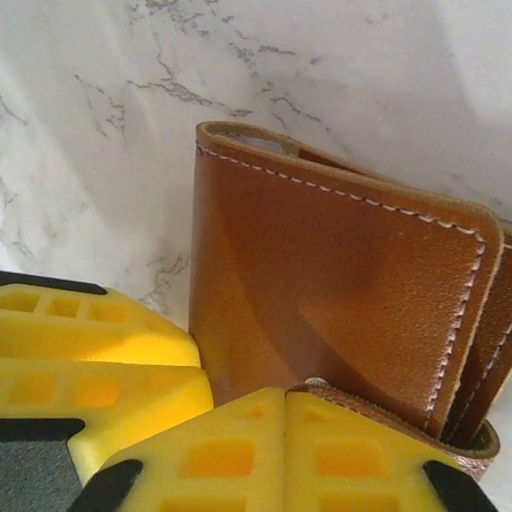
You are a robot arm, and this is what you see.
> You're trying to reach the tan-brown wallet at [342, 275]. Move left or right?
right
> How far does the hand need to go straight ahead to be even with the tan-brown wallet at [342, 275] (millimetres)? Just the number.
6
